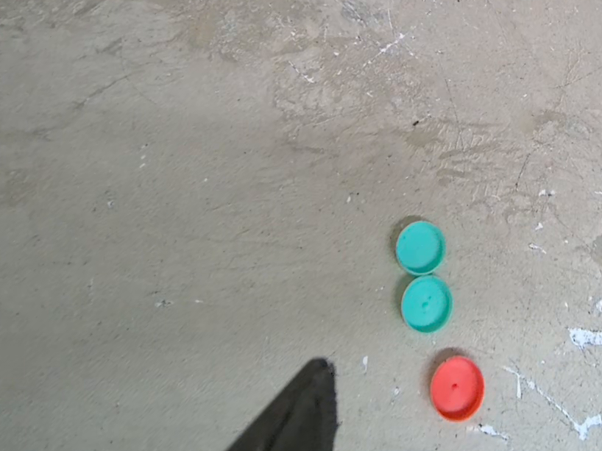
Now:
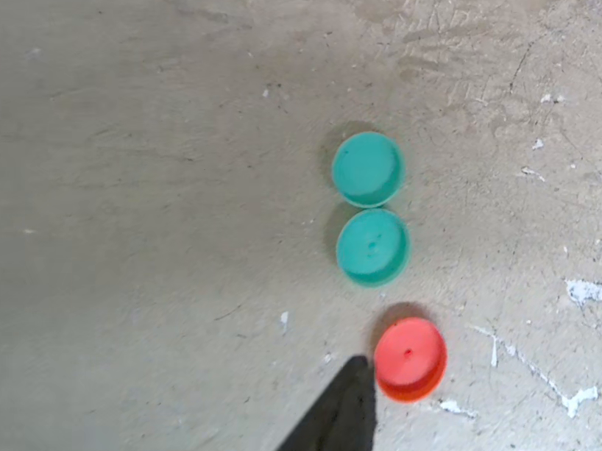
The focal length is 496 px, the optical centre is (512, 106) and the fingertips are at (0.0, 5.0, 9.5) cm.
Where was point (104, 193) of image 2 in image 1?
[245, 273]
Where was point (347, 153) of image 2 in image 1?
[405, 237]
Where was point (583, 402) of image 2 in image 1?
[591, 427]
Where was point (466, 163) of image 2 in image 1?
[488, 242]
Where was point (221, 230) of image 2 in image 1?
[321, 296]
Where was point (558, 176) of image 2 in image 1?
[556, 249]
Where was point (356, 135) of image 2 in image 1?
[411, 224]
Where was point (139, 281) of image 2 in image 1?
[267, 334]
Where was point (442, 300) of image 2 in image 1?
[477, 346]
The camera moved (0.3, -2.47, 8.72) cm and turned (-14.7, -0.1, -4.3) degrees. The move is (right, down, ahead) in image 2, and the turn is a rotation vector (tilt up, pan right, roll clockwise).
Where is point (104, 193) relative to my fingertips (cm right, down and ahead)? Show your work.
Match in image 1: (245, 273)
Lens distortion: small
Corrected for the turn = (245, 273) rotated by (14.7, 0.1, 4.3) degrees = (252, 121)
Parallax in x = 252 − 104 = 148 px
Pixels from centre = 252 − 512 = -260 px
Depth = (focal length × move right − pixels from centre × move ahead) ÷ parallax = (496 × 0.3 − (-260) × 8.72) ÷ 148 = (148.8 − (-2267.2)) ÷ 148 = 2416 ÷ 148 = 16.3 cm
Right of the camera ≈ -13.4 cm
Down from the camera ≈ 2.7 cm
Offset = (right, down, depth) − fingertips = (-13.4, 2.7, 16.3) − (0.0, 5.0, 9.5) = (-13.4, -2.3, 6.8) cm
Between the fingers? no
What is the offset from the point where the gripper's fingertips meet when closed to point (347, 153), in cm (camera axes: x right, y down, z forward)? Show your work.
Match in image 1: (405, 237)
Lens distortion: small
Corrected for the turn = (405, 237) rotated by (14.7, 0.1, 4.3) degrees = (405, 99)
Parallax in x = 405 − 347 = 58 px
Pixels from centre = 405 − 512 = -107 px
Depth = (focal length × move right − pixels from centre × move ahead) ÷ parallax = (496 × 0.3 − (-107) × 8.72) ÷ 58 = (148.8 − (-933.04)) ÷ 58 = 1081.84 ÷ 58 = 18.7 cm
Right of the camera ≈ -6.2 cm
Down from the camera ≈ 1.6 cm
Offset = (right, down, depth) − fingertips = (-6.2, 1.6, 18.7) − (0.0, 5.0, 9.5) = (-6.2, -3.4, 9.2) cm
Between the fingers? no
